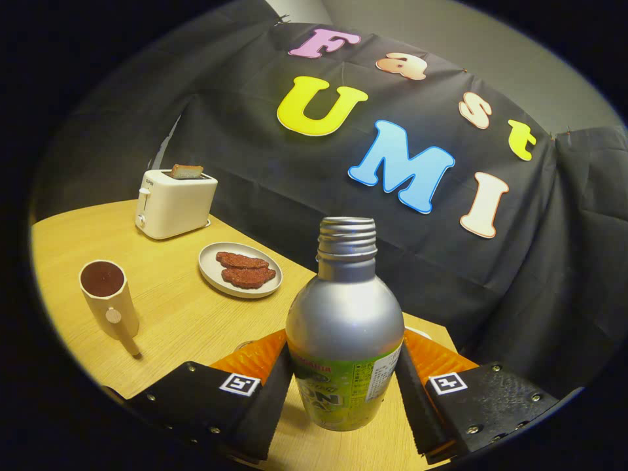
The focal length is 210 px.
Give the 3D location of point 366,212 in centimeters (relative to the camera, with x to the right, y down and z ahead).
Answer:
(16.3, -8.4, 65.2)

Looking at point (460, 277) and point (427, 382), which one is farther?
point (460, 277)

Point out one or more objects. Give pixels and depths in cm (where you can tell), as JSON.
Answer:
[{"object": "bottle", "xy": [345, 327], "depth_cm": 8.2}, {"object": "cup", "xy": [108, 297]}, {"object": "plate", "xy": [213, 261], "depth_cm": 42.3}, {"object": "wooden table", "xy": [184, 320], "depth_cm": 26.1}, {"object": "toaster", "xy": [174, 203], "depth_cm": 40.3}]

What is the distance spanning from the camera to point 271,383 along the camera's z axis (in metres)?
0.07

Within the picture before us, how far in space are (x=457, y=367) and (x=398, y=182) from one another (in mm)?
650

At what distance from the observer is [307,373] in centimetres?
9.1

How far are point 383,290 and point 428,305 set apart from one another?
2.367ft

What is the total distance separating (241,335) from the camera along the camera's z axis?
0.28 m

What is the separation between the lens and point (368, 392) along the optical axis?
8.6 centimetres

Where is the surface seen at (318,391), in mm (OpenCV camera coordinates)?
(-2, 100, 90)

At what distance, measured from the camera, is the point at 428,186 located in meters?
0.61

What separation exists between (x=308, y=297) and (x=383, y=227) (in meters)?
0.60

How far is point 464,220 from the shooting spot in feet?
1.98

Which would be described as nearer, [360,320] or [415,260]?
[360,320]

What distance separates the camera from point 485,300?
59.6 centimetres

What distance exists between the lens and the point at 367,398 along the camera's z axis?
88mm

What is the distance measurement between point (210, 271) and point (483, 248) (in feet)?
2.76
